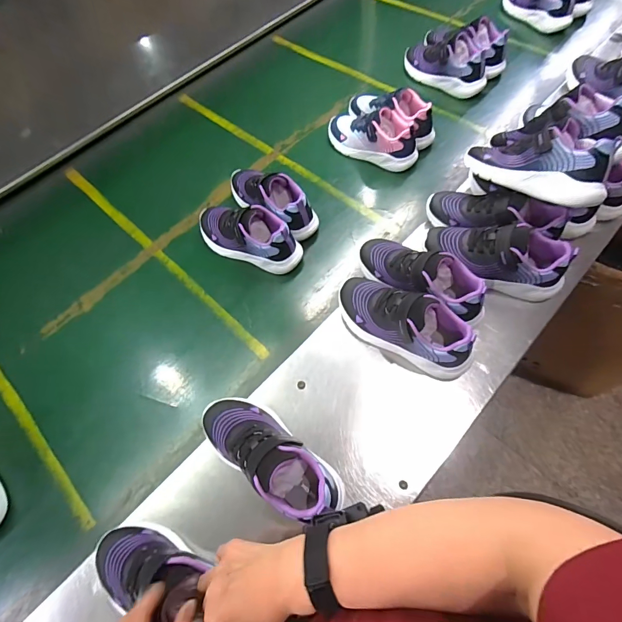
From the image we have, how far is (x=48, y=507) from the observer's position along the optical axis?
1.831ft

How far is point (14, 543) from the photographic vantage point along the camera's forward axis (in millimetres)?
541

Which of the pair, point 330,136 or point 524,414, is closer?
point 330,136

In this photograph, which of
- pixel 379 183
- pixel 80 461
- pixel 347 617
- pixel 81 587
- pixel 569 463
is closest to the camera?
pixel 347 617

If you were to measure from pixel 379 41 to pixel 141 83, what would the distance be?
0.919m

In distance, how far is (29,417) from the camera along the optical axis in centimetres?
60.5

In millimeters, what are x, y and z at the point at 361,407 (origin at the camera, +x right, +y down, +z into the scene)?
(76, 145, 552)

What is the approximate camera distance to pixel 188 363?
0.613 meters

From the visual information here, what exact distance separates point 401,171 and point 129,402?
691 mm

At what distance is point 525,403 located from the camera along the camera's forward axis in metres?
1.248

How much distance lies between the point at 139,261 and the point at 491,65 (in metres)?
0.936

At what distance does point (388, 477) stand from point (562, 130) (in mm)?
551

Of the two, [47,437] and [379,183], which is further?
[379,183]

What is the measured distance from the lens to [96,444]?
56.9 centimetres

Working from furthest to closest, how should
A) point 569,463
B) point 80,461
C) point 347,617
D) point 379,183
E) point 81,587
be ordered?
point 569,463 > point 379,183 > point 80,461 > point 81,587 > point 347,617

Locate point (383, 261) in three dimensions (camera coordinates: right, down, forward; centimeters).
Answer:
(11.9, -8.1, 59.5)

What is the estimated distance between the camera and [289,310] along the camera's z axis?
0.661 meters

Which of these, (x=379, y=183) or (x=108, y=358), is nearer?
(x=108, y=358)

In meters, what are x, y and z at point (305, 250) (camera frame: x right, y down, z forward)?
(-0.010, -0.118, 0.718)

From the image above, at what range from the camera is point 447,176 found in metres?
0.786

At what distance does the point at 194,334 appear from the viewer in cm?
64.2

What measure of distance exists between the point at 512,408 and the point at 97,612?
1228mm

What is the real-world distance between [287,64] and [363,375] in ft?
2.951
